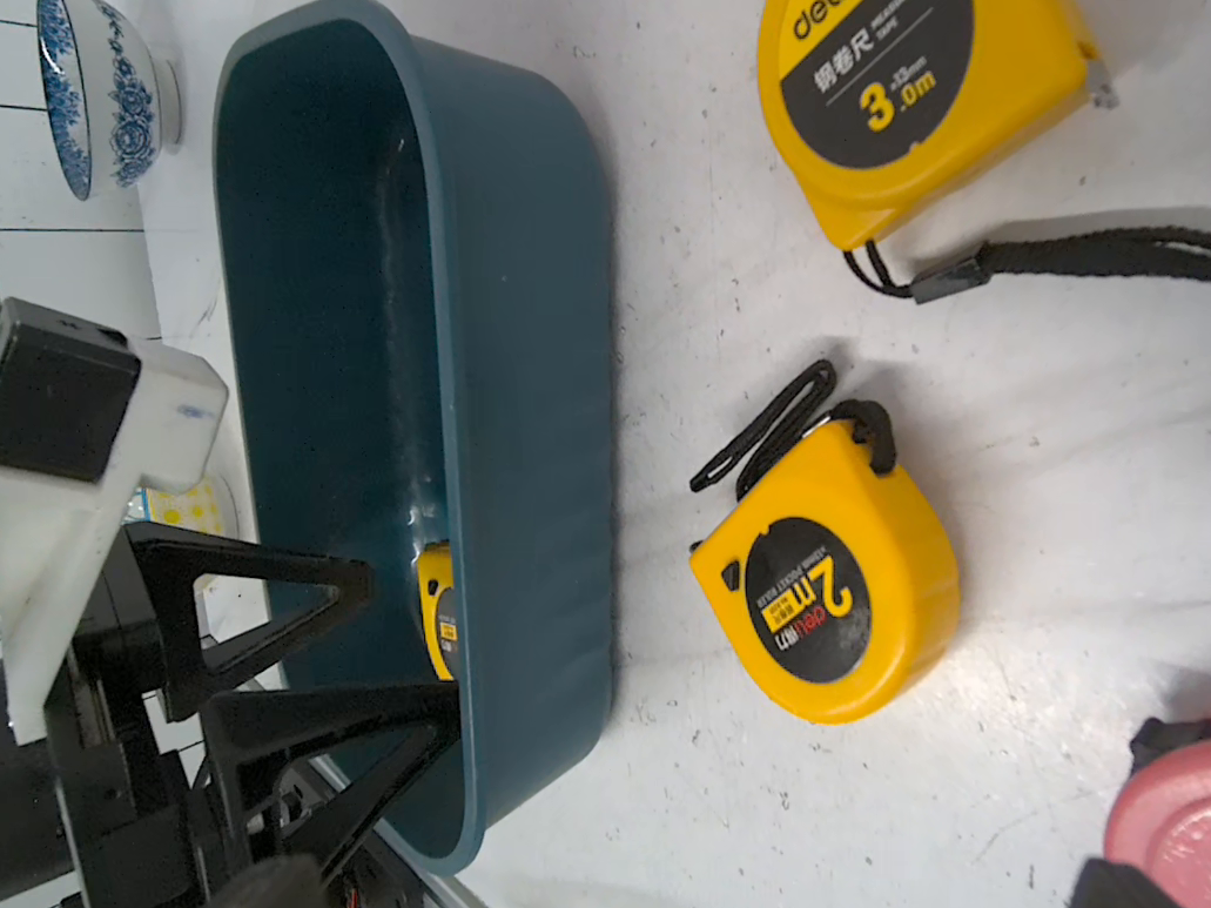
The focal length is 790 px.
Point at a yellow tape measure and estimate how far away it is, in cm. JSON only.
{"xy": [829, 565], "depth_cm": 17.2}
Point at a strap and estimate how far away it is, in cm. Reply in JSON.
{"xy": [1165, 253], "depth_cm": 13.5}
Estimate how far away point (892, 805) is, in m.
0.203
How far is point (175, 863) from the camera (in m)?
0.187
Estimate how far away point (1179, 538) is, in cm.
14.7
